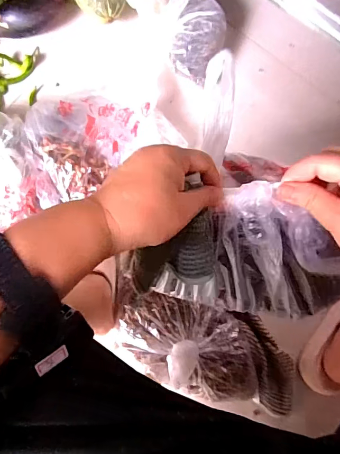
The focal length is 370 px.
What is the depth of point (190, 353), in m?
0.543
